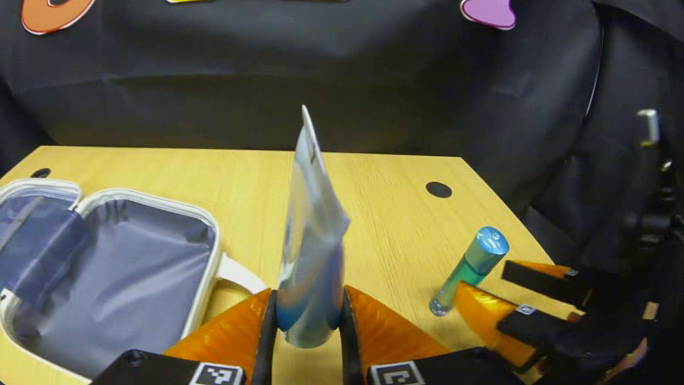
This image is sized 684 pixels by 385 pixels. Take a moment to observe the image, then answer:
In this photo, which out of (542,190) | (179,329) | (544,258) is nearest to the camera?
(179,329)

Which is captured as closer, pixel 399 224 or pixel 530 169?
pixel 399 224

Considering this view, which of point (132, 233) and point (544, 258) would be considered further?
point (544, 258)

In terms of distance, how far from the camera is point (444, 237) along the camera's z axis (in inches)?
16.65

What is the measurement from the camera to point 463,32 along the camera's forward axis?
0.459 metres

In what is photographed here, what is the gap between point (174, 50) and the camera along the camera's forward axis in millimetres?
404

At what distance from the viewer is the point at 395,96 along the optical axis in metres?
0.537

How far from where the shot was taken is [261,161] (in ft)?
1.780

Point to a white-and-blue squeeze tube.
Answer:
(311, 246)

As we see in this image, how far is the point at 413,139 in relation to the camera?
60.6cm

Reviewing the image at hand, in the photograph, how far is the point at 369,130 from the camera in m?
0.579

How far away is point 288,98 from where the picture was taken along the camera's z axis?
1.669 ft

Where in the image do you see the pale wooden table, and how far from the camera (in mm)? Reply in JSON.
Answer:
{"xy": [387, 201], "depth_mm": 484}

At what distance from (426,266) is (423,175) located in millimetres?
249

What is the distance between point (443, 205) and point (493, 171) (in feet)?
1.047

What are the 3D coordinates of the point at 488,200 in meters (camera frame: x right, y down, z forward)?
(0.291, 0.023, 0.519)

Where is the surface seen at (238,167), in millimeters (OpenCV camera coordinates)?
(-195, -53, 517)

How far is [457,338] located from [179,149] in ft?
2.037

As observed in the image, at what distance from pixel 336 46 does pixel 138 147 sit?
1.591 ft
